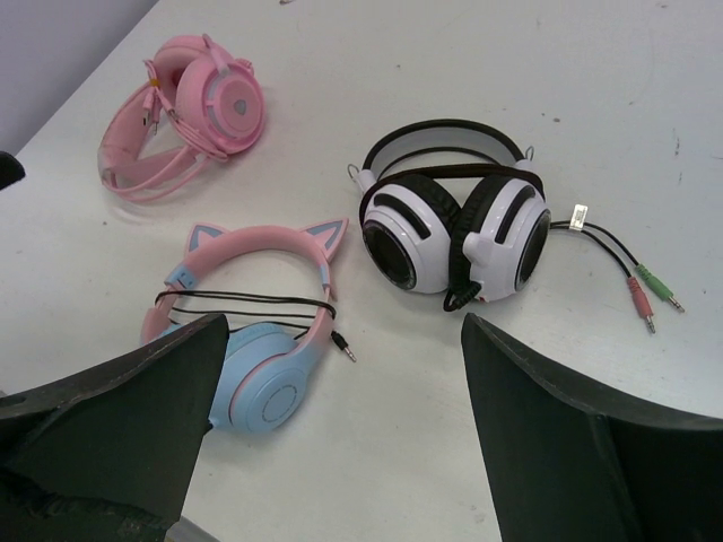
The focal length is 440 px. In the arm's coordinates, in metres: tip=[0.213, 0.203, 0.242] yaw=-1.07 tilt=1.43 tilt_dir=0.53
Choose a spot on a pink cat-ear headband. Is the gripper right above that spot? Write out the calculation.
Pink cat-ear headband: pixel (262, 238)
Where the gripper would land: (424, 447)
Offset right in the image ≈ -0.146 m
Offset up in the image ≈ 0.201 m
Image right, in the arm's axes = (cos(yaw), sin(yaw)) = (cos(-1.07), sin(-1.07)) = (0.480, -0.877)
Image up, in the arm's axes = (-sin(yaw), cos(yaw)) = (0.877, 0.480)
Move = offset right × image right + offset up × image up = -0.146 × (0.480, -0.877) + 0.201 × (0.877, 0.480) = (0.106, 0.225) m
New position = tip + move = (0.213, 0.203) + (0.106, 0.225) = (0.319, 0.428) m
Distance to move = √(0.106² + 0.225²) = 0.249 m
Lined up (within 0.02 m)? 0.249 ≥ 0.02, so no
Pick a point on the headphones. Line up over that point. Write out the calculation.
Headphones: pixel (267, 378)
Where the gripper would land: (424, 447)
Offset right in the image ≈ -0.101 m
Offset up in the image ≈ 0.038 m
Image right, in the arm's axes = (cos(yaw), sin(yaw)) = (cos(-1.07), sin(-1.07)) = (0.480, -0.877)
Image up, in the arm's axes = (-sin(yaw), cos(yaw)) = (0.877, 0.480)
Move = offset right × image right + offset up × image up = -0.101 × (0.480, -0.877) + 0.038 × (0.877, 0.480) = (-0.015, 0.107) m
New position = tip + move = (0.213, 0.203) + (-0.015, 0.107) = (0.198, 0.310) m
Distance to move = √((-0.015)² + 0.107²) = 0.108 m
Lined up to begin with (within 0.02 m)? 0.108 ≥ 0.02, so no
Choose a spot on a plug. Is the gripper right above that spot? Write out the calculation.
Plug: pixel (345, 346)
Where the gripper would land: (424, 447)
Offset right in the image ≈ -0.062 m
Offset up in the image ≈ 0.085 m
Image right, in the arm's axes = (cos(yaw), sin(yaw)) = (cos(-1.07), sin(-1.07)) = (0.480, -0.877)
Image up, in the arm's axes = (-sin(yaw), cos(yaw)) = (0.877, 0.480)
Move = offset right × image right + offset up × image up = -0.062 × (0.480, -0.877) + 0.085 × (0.877, 0.480) = (0.045, 0.095) m
New position = tip + move = (0.213, 0.203) + (0.045, 0.095) = (0.258, 0.298) m
Distance to move = √(0.045² + 0.095²) = 0.105 m
Lined up (within 0.02 m)? 0.105 ≥ 0.02, so no
